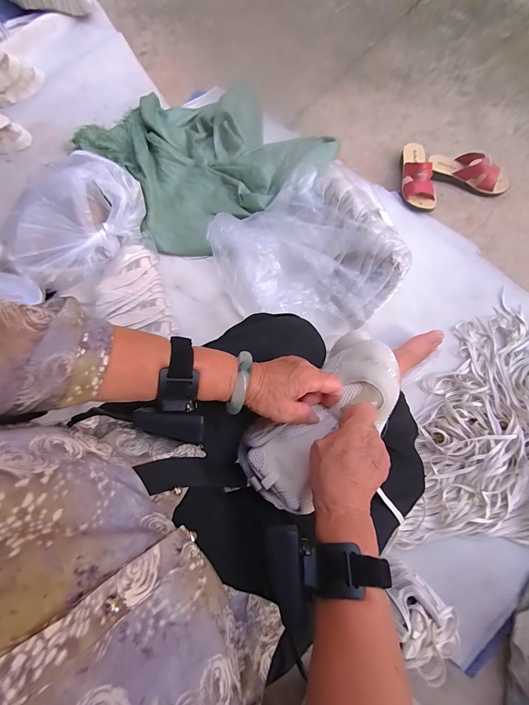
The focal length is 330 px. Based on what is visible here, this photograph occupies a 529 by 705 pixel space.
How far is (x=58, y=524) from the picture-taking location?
0.176m

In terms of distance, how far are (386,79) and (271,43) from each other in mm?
497

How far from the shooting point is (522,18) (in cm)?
120.6

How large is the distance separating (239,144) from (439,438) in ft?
3.258

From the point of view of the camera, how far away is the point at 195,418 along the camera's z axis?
32.8 centimetres

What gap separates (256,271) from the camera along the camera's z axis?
0.710 m

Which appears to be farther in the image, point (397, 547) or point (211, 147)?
point (211, 147)

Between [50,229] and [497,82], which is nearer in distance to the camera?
[50,229]

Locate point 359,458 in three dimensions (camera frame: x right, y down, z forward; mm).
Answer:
(89, 99, 306)

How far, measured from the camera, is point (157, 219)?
0.964 metres

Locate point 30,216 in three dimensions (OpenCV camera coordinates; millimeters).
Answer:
(-512, -298, 717)

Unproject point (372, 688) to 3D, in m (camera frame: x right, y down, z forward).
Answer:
(0.068, 0.211, 0.206)

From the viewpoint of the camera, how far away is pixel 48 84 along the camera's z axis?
118.1 cm

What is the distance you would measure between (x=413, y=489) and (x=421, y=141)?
1081mm

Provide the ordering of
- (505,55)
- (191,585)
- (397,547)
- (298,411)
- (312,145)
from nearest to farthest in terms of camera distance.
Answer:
(191,585) < (298,411) < (397,547) < (312,145) < (505,55)

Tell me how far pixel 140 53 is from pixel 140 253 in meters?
0.958

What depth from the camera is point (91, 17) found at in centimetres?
127.5

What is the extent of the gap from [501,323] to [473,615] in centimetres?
66.3

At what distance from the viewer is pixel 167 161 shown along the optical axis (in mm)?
1013

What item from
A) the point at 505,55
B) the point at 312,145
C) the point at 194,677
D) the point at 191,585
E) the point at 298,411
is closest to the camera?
the point at 194,677

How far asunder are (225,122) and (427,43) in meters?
0.841

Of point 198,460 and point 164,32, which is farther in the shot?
point 164,32

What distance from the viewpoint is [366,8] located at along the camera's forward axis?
125.0 cm
